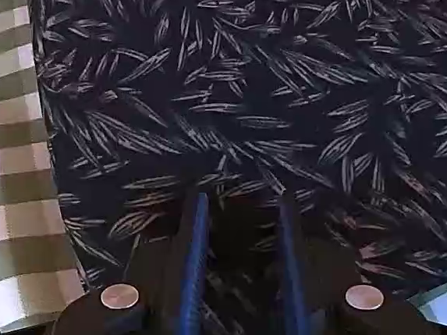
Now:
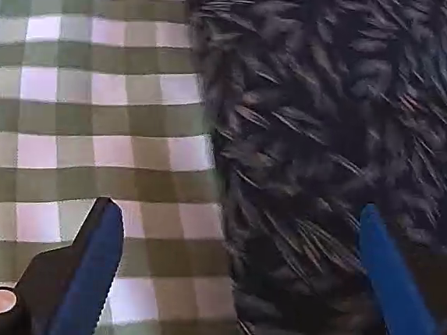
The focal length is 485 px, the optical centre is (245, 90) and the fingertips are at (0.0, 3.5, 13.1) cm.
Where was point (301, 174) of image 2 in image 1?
[91, 72]
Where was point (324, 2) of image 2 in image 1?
out of view
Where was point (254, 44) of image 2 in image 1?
out of view
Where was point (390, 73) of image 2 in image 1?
out of view
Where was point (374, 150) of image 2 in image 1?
[165, 37]
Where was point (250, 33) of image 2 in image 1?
out of view
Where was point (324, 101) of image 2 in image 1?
[116, 7]
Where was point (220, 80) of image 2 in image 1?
[34, 18]
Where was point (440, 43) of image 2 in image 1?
out of view
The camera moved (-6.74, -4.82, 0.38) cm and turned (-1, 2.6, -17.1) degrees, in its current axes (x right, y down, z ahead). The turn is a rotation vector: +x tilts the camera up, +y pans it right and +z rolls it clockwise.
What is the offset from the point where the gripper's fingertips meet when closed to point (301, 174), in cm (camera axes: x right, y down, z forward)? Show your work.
Match in image 1: (91, 72)
Lens distortion: small
With the camera's turn undone = (91, 72) rotated by (1, -2.6, 17.1) degrees = (80, 15)
Parallax in x = 80 - 301 = -221 px
Pixels from centre = 80 - 245 = -165 px
Depth = (focal length * move right - pixels from centre * move ahead) / parallax = (485 * (-6.74) - (-165) * 0.38) / (-221) = (-3268.9 - (-62.7)) / (-221) = -3206.2 / (-221) = 14.5 cm
Right of the camera = (x - centre x) * depth / focal length = (301 - 245) * 14.5 / 485 = 1.7 cm
Down from the camera = (y - centre y) * depth / focal length = (174 - 90) * 14.5 / 485 = 2.5 cm
From the fingertips = (right, down, depth) - fingertips = (1.7, 2.5, 14.5) - (0.0, 3.5, 13.1) = (1.7, -1.0, 1.4) cm
Would the fingertips close on that exact spot? no
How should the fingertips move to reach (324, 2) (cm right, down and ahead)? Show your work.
Match in image 1: out of view, so can't triangulate
Estimated depth ≈ 17.7 cm
Right of the camera = (x - centre x) * depth / focal length = (324 - 245) * 17.7 / 485 = 2.9 cm
Down from the camera = (y - centre y) * depth / focal length = (2 - 90) * 17.7 / 485 = -3.2 cm
From the fingertips = (right, down, depth) - fingertips = (2.9, -3.2, 17.7) - (0.0, 3.5, 13.1) = (2.9, -6.7, 4.6) cm
Would the fingertips close on that exact spot? no
